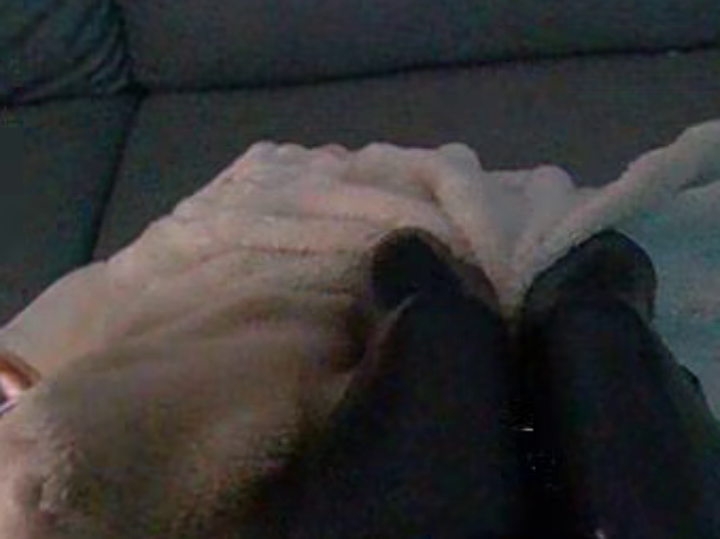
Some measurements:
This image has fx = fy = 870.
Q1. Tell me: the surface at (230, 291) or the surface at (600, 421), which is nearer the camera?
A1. the surface at (600, 421)

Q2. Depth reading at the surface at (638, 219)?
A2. 104 millimeters

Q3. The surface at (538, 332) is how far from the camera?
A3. 81 millimeters

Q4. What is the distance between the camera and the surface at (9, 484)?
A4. 67 millimeters

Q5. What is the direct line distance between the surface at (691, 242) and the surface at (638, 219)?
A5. 12 millimeters

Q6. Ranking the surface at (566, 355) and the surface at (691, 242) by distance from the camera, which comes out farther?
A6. the surface at (691, 242)

